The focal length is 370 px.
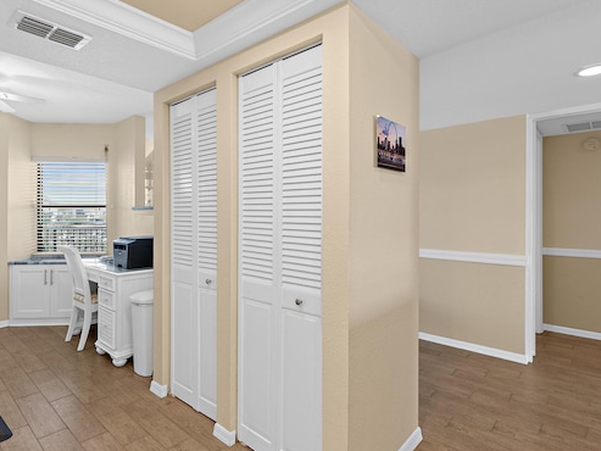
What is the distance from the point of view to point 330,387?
5.48 ft

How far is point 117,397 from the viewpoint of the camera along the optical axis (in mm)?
2651

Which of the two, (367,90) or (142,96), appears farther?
(142,96)

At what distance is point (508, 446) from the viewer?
7.18ft

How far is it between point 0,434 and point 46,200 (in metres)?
3.42

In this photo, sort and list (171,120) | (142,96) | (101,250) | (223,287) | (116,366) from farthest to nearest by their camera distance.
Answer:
(101,250), (142,96), (116,366), (171,120), (223,287)

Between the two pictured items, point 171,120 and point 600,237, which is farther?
point 600,237

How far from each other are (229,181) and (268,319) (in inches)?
32.2

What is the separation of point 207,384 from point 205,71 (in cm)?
203

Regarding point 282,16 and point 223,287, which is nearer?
point 282,16

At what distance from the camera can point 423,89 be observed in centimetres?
284

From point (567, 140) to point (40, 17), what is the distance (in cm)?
504

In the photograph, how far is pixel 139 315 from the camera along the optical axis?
3035mm

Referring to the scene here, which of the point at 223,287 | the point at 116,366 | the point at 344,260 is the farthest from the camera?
the point at 116,366

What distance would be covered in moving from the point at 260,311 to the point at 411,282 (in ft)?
2.89

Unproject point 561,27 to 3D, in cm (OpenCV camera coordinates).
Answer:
(134, -102, 194)

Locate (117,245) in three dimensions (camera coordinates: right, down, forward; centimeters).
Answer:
(-182, 20, 357)

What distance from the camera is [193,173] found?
2448 mm

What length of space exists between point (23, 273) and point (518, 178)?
555 cm

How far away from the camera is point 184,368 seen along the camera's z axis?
256cm

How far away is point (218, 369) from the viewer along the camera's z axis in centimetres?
221

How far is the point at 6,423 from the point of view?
2.28 metres

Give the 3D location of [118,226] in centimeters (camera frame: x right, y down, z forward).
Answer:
(-242, 1, 477)
